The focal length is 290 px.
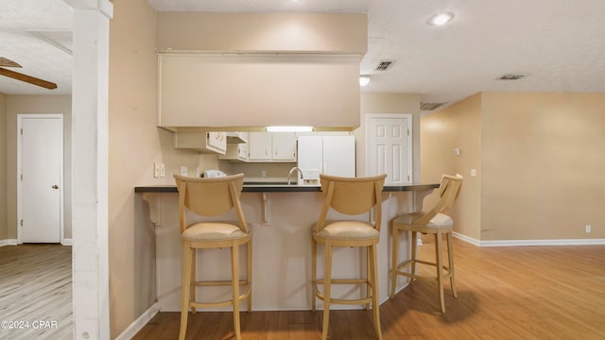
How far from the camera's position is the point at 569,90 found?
15.1 feet

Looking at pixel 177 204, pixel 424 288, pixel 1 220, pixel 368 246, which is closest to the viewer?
pixel 368 246

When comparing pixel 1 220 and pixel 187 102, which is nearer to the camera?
pixel 187 102

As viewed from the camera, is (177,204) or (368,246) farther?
(177,204)

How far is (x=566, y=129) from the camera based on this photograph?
4.72 meters

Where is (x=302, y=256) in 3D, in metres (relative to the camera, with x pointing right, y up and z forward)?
(0.00, -0.69, 2.30)

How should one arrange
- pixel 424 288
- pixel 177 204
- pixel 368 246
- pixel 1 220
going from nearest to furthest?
pixel 368 246
pixel 177 204
pixel 424 288
pixel 1 220

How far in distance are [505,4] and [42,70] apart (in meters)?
5.12

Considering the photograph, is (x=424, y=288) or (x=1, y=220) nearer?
(x=424, y=288)

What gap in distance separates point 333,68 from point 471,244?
13.1 feet

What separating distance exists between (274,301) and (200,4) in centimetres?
248

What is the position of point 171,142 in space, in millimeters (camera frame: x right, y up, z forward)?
(-1231, 262, 2729)

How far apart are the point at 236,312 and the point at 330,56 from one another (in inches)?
85.0

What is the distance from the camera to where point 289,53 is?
2.56 m

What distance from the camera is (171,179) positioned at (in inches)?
105

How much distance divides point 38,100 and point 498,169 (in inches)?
295

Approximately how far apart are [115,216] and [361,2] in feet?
7.84

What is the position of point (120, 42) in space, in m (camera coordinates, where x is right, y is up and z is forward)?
(-1.18, 0.83, 1.88)

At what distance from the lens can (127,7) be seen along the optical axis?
1977 mm

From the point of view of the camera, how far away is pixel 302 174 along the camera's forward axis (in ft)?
15.3

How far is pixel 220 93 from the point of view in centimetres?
255

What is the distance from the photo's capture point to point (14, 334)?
6.42ft

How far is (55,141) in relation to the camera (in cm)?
468
